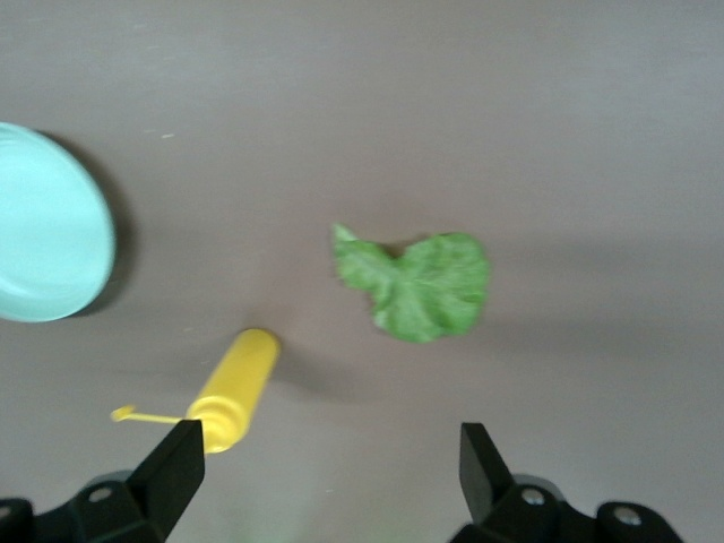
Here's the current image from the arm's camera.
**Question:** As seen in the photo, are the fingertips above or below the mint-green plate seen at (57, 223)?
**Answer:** below

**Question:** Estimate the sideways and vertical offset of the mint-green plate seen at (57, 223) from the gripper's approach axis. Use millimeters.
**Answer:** 303 millimeters left, 78 millimeters up

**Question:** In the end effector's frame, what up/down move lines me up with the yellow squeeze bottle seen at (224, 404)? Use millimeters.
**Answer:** 65 millimeters down

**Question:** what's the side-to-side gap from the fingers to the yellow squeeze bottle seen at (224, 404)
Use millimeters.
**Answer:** 99 millimeters left

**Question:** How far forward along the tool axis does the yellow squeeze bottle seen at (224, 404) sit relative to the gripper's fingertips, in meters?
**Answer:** 0.178 meters

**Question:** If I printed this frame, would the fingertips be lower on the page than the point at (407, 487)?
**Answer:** no

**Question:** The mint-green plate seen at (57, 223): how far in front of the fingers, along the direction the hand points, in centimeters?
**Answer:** 29.6 centimeters

